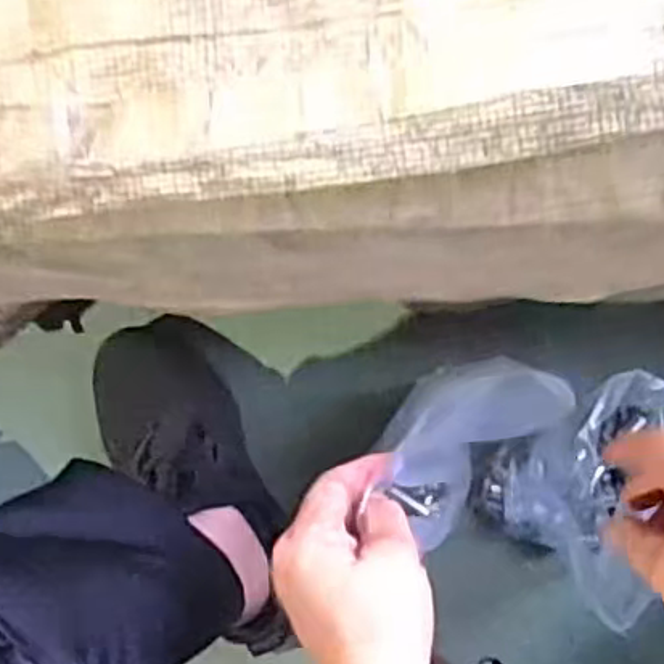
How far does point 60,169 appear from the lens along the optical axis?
386 mm

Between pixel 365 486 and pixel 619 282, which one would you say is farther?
pixel 619 282

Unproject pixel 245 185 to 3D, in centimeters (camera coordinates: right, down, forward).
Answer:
(-3.4, -5.7, 38.2)

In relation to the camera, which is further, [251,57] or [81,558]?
[81,558]

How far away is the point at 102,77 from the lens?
0.385m

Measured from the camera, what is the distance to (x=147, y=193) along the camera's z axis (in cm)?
38.6

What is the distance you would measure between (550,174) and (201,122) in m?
0.140

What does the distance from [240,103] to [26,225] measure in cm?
10.6

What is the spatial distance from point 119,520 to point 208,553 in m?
0.059

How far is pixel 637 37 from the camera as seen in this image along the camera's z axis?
372mm

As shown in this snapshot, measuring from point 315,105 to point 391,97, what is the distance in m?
0.029

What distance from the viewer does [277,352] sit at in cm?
70.1

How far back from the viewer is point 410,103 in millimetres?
373

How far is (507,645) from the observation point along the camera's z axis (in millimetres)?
645

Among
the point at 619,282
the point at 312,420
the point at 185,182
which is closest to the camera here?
the point at 185,182

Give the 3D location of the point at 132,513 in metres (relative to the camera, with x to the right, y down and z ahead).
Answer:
(-0.108, 0.098, 0.514)

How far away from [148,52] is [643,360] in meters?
0.447

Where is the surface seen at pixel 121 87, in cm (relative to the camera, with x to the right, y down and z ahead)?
(-8.2, -9.5, 38.5)

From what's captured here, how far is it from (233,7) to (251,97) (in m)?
0.038

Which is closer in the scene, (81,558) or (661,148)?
(661,148)

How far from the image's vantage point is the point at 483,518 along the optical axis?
0.657 m

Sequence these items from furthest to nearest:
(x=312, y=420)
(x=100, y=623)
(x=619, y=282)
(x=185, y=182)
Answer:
(x=312, y=420)
(x=619, y=282)
(x=100, y=623)
(x=185, y=182)

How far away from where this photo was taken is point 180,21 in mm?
387
